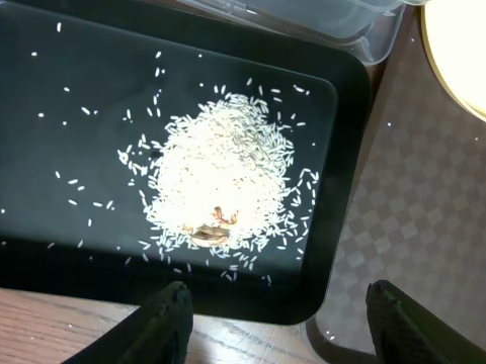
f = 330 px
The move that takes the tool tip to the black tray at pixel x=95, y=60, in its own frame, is 12.3cm left, 5.0cm up and 16.5cm forward.
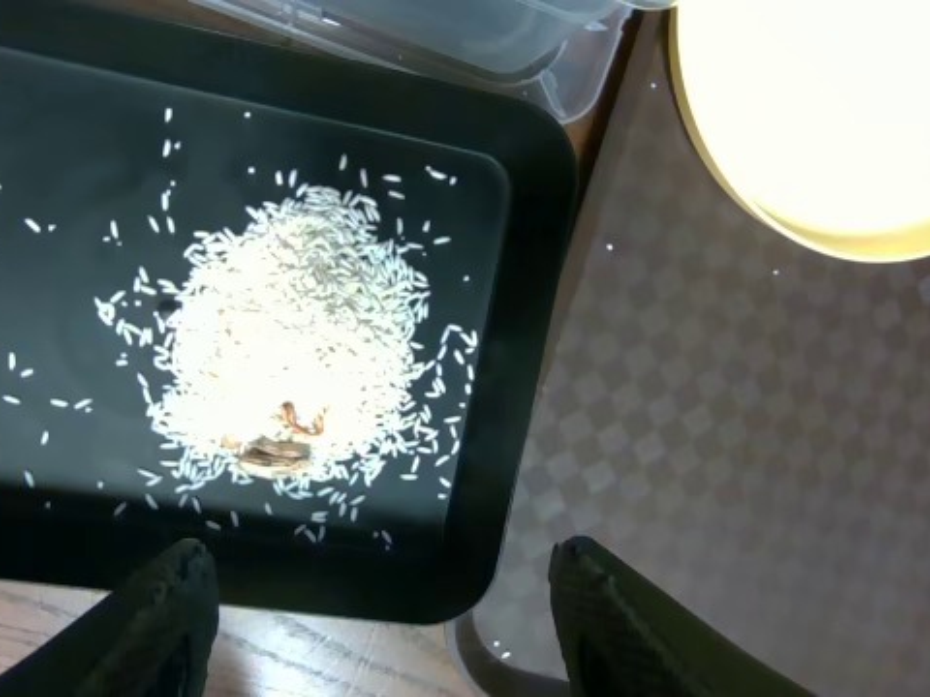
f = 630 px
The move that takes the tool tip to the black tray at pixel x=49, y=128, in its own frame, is 11.8cm left, 4.5cm up and 16.4cm forward.
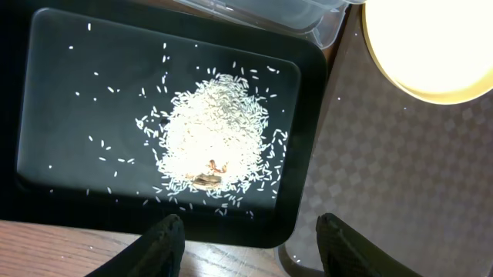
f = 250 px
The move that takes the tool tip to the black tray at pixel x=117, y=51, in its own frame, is 11.8cm left, 4.5cm up and 16.5cm forward.
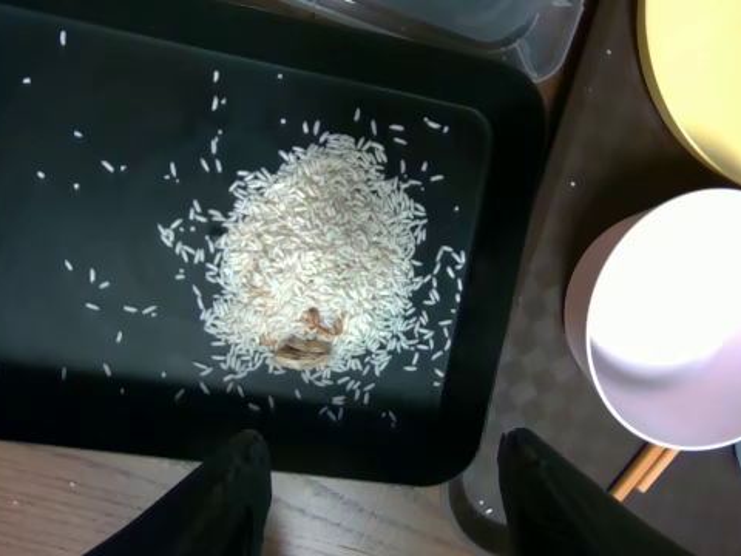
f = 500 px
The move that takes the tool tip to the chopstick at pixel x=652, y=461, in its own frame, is 15.1cm right, 14.0cm down and 13.3cm forward.
